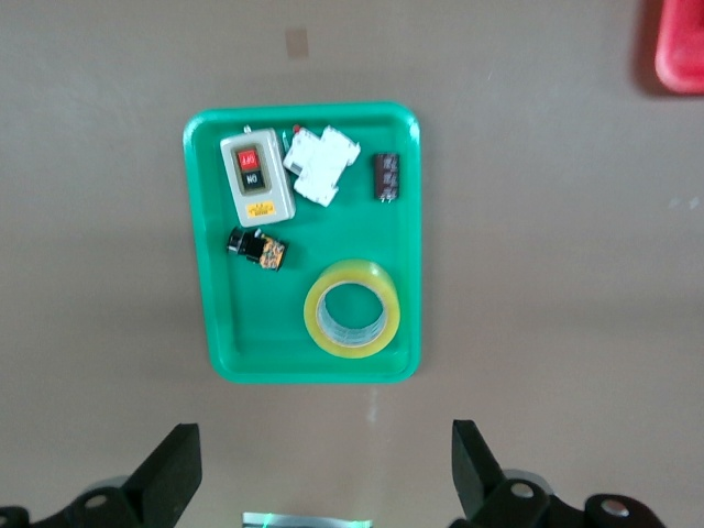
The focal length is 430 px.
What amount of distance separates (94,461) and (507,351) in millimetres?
615

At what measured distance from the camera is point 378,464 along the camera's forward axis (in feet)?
1.97

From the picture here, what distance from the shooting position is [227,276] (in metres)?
0.54

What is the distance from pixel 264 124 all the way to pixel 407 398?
389 mm

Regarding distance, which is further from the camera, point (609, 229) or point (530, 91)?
point (609, 229)

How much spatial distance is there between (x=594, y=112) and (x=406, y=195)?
227 mm

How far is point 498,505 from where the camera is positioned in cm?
9.9

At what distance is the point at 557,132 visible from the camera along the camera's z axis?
0.48 metres

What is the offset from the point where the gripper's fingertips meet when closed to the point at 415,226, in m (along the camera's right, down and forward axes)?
(0.078, -0.111, 0.321)

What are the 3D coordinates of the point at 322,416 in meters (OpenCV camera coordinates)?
(-0.045, 0.203, 0.585)

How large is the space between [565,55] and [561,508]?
489mm

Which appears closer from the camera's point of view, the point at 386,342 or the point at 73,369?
the point at 386,342

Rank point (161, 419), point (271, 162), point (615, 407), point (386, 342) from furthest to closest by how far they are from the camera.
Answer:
point (161, 419) > point (615, 407) > point (386, 342) > point (271, 162)

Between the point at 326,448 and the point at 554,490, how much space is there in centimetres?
32.8

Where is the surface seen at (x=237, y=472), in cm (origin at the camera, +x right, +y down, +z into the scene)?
(-17.2, 29.6, 61.6)

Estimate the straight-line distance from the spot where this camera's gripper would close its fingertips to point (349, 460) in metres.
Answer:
0.48

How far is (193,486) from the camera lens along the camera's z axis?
0.472 ft

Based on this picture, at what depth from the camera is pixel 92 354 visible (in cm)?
58.0

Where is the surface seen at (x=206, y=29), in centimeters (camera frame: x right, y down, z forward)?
(-16.5, -26.5, 46.8)

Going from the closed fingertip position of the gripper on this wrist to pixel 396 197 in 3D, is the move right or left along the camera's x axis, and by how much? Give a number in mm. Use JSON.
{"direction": "right", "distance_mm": 57}

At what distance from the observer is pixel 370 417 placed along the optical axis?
0.58 metres

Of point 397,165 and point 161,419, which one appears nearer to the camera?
point 397,165

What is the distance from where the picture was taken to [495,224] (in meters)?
0.51

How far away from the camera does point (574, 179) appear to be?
48.8cm

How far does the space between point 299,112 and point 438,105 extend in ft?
0.51

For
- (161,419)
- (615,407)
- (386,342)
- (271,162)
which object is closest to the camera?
(271,162)

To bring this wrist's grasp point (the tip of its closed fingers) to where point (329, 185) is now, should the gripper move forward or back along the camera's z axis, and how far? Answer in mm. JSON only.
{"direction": "forward", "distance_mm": 305}
